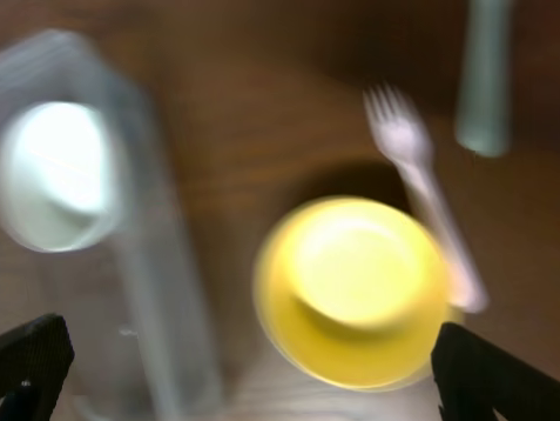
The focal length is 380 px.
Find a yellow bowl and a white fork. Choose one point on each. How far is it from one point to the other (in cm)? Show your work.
Yellow bowl: at (352, 306), depth ≈ 27.5 cm
White fork: at (397, 127), depth ≈ 27.2 cm
Offset in the image plane ≈ 13.2 cm
Depth offset = 27.5 − 27.2 = 0.3 cm
Total distance = √(offset in the image plane² + depth offset²) = √(13.2² + 0.3²) = 13.2 cm
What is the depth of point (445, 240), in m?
0.262
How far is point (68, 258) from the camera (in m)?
0.356
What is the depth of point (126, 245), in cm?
33.7
